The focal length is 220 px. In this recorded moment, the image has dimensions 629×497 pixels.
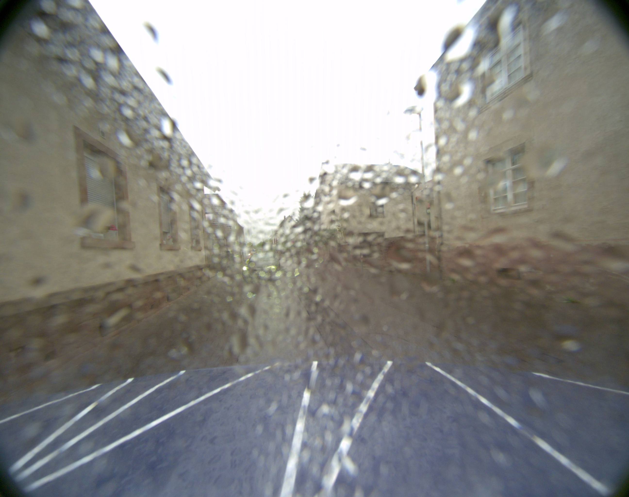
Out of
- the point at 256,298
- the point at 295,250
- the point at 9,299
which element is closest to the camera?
the point at 9,299

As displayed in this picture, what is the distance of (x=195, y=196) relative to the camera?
10.4 m

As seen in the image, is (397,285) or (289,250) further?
(289,250)

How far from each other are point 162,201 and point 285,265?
1493cm

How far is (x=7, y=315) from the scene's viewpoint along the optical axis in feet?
8.58

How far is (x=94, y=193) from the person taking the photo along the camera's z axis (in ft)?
14.3

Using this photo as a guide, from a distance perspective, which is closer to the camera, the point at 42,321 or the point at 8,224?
the point at 8,224

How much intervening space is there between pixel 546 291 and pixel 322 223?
21405 mm

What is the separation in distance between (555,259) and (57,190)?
358 inches

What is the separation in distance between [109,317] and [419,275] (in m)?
9.46

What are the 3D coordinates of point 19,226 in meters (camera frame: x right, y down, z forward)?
(-3.84, -0.32, 2.86)

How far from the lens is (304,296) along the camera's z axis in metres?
7.86

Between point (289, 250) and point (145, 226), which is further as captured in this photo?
point (289, 250)

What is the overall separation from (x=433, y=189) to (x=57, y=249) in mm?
9572

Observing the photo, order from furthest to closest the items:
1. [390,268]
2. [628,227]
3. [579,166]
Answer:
[390,268]
[579,166]
[628,227]

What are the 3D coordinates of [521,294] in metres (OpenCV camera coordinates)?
(4.86, 1.01, 5.21)

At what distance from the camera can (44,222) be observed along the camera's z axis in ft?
10.4

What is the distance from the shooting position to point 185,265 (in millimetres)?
8522

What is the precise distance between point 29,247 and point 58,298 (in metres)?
0.83

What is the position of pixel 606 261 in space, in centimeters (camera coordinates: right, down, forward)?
(506, 18, 384)

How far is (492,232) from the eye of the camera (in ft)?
19.3

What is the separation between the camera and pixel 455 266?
23.4ft

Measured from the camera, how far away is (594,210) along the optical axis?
399 centimetres
